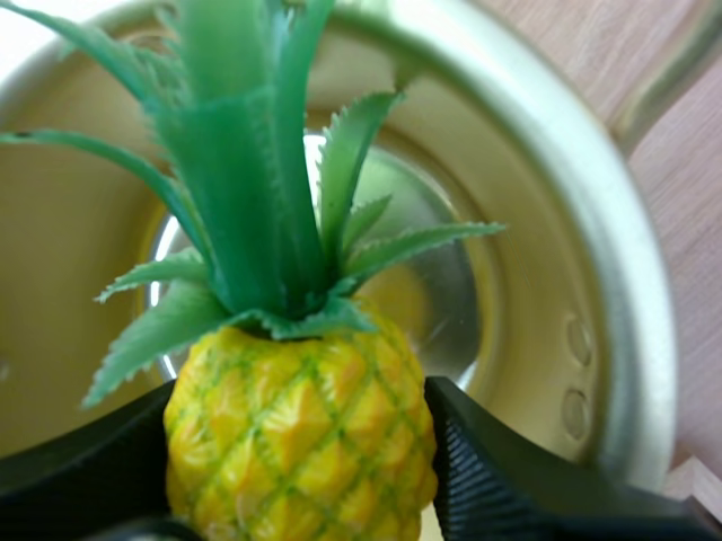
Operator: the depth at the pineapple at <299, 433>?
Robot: approx. 7.3 centimeters
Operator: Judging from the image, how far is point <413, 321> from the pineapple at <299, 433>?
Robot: approx. 8.6 centimeters
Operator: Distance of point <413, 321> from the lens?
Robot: approx. 15.4 centimeters
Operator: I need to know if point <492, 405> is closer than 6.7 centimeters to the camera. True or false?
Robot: false
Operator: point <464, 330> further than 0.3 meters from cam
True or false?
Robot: false
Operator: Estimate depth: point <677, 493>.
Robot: approx. 12.2 centimeters
